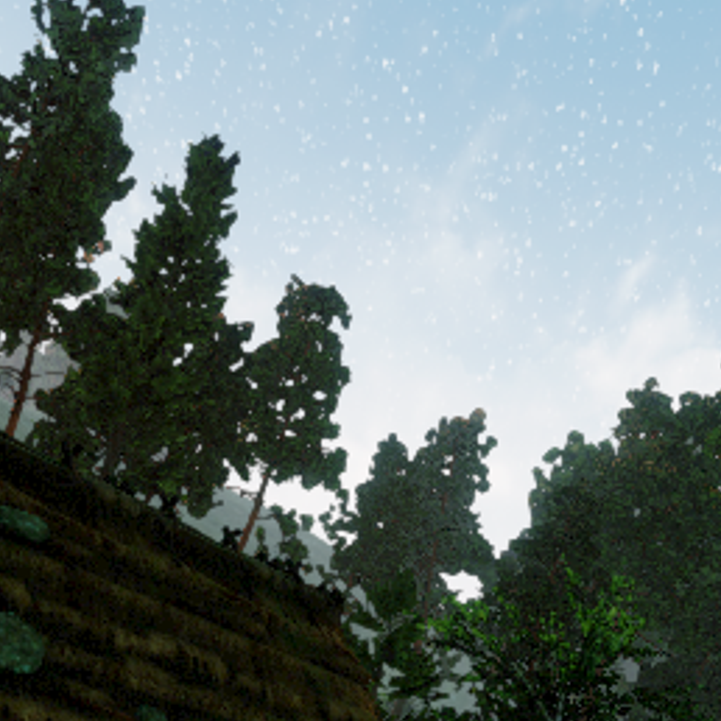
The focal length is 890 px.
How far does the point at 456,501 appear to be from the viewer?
79.4m

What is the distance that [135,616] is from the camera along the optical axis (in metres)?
12.5

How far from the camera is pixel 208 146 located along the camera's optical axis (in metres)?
59.7

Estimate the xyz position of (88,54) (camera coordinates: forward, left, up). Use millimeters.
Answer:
(62776, 18498, 19639)

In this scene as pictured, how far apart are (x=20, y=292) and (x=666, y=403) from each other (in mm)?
52546

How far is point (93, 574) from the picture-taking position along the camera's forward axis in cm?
1222

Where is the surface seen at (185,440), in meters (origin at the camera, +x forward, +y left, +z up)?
(58.00, 11.53, -5.27)

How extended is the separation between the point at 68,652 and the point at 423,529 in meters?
65.8

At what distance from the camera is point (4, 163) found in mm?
62872

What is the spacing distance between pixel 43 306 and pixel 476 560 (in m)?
38.2

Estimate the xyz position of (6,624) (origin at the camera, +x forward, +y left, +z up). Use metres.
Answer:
(9.67, 4.16, -3.07)

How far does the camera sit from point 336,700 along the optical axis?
15.5 meters

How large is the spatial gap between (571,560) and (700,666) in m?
15.8

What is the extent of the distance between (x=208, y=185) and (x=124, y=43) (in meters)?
14.7

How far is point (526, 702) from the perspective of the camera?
3517 centimetres

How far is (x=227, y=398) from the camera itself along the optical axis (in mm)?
59144

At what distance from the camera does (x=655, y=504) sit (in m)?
73.9
